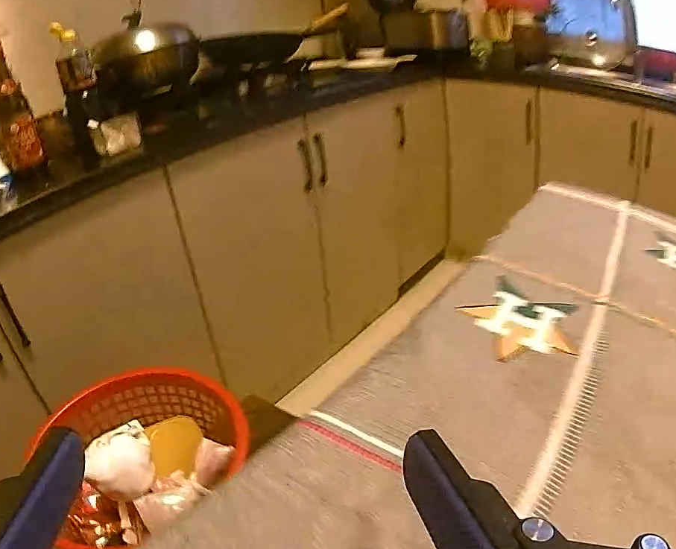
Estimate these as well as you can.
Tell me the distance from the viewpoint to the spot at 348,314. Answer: about 1414 mm
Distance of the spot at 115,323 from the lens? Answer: about 778 mm
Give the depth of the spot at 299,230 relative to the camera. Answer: about 1131 mm
